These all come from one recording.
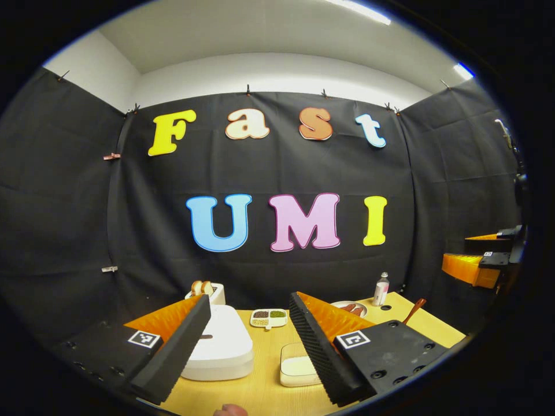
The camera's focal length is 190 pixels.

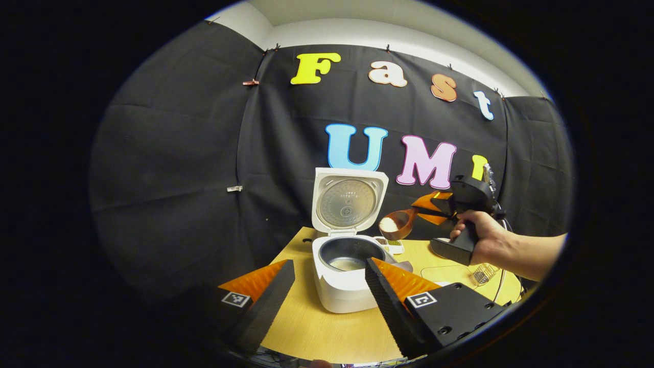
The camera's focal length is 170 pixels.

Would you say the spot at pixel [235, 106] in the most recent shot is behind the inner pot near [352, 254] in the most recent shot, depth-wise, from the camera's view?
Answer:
yep
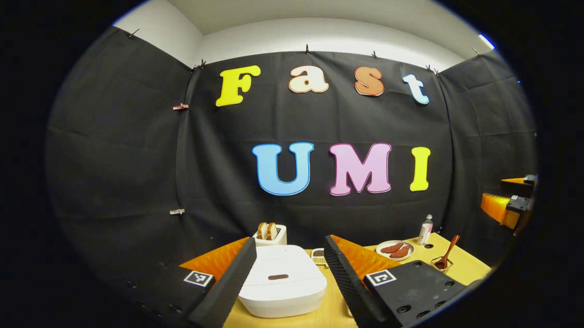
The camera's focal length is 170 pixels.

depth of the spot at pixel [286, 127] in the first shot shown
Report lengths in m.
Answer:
roughly 0.921m
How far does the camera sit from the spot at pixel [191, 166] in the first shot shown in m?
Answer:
roughly 0.863m
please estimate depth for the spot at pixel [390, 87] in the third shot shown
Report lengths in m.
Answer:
roughly 0.793m
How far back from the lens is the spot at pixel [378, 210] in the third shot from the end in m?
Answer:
roughly 0.863m
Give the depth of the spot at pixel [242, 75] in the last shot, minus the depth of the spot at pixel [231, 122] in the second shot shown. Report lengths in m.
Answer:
0.196m
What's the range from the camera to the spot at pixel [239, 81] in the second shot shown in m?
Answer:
roughly 0.646m
